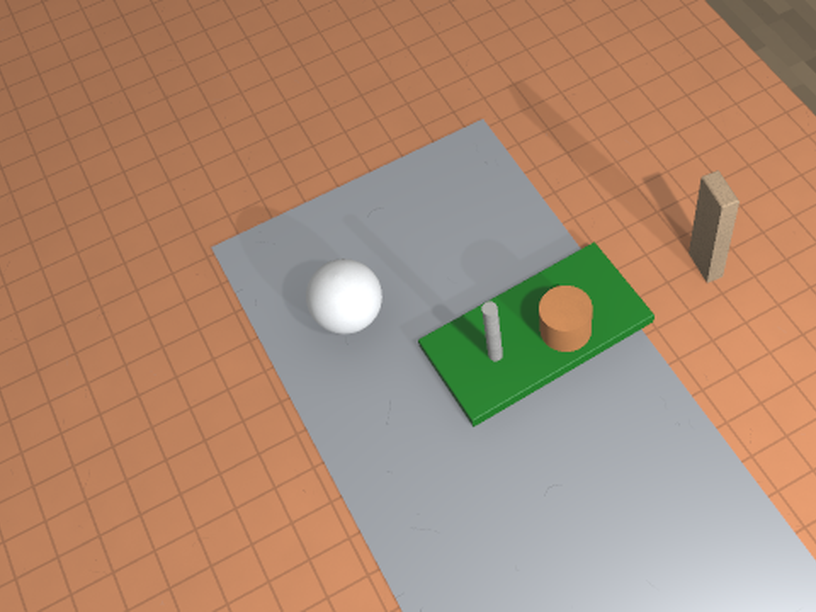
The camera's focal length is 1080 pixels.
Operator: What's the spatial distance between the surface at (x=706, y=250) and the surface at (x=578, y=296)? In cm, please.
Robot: Approx. 8.8 centimetres.
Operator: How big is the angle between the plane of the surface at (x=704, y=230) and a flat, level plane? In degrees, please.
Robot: Approx. 90 deg.
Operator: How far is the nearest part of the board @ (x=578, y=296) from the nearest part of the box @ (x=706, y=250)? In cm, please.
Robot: Approx. 4.5 centimetres.
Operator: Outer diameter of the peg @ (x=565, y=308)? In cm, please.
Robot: Approx. 3.2 centimetres.
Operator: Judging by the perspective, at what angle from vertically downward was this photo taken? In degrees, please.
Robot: Approx. 32 deg.
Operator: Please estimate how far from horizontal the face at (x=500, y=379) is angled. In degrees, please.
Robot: Approx. 0 deg.
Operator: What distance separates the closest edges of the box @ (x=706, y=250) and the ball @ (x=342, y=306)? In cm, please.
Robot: Approx. 19.8 centimetres.
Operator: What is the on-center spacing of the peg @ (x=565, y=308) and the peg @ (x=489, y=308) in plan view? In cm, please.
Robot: Approx. 4.6 centimetres.
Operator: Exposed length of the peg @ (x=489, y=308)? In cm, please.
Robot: Approx. 5.5 centimetres.
